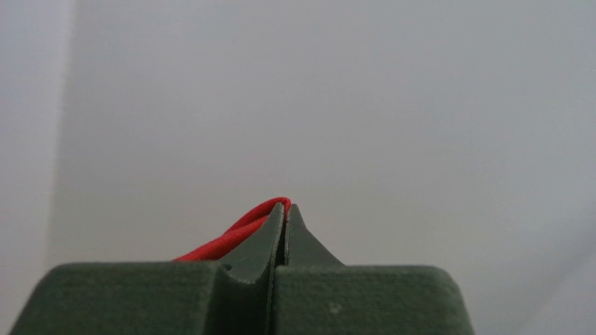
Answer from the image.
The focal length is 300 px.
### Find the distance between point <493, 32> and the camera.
It's roughly 50.9 cm from the lens.

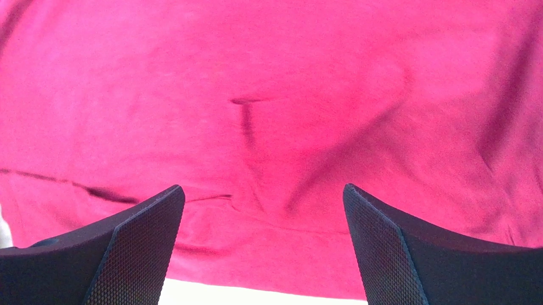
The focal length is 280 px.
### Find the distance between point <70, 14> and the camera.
It's roughly 27.3 cm from the lens.

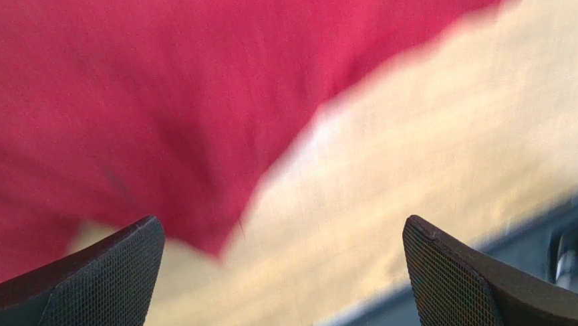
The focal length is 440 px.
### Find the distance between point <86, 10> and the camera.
It's roughly 15.8 cm from the lens.

